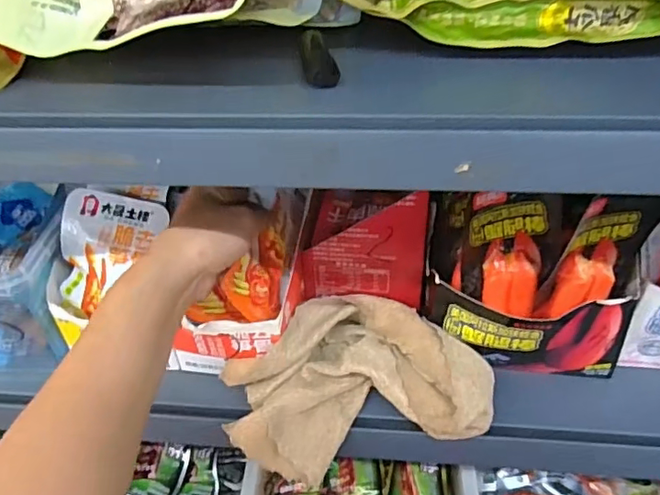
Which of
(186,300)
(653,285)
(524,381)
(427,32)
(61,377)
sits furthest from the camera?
(524,381)

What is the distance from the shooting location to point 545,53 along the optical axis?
1.034 feet

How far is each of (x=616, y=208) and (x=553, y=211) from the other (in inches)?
1.47

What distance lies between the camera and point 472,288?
394mm

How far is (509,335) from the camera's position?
0.40 m

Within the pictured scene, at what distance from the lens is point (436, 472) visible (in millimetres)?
574

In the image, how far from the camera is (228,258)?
1.179ft

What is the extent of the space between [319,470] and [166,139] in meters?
0.27

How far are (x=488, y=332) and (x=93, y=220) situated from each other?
319 millimetres

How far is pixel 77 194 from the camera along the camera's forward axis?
43.0 cm

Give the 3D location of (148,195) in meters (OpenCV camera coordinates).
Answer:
(-0.148, -0.042, 0.437)

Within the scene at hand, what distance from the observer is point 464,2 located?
0.30 m

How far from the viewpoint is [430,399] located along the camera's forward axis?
0.40 m

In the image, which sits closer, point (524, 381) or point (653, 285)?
point (653, 285)

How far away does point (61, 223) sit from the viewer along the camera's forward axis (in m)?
0.43

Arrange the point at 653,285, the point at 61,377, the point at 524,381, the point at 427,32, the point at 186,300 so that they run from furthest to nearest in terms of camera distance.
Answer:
the point at 524,381, the point at 653,285, the point at 186,300, the point at 427,32, the point at 61,377

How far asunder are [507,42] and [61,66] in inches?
10.40

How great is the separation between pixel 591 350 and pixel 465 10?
26.8 centimetres

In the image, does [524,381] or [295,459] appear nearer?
[295,459]

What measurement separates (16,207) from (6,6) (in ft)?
0.90

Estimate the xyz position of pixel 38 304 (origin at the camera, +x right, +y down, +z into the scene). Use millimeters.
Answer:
(-231, 45, 423)

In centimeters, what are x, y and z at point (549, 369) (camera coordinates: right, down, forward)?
(17.6, 9.8, 43.4)

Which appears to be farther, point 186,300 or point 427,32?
point 186,300
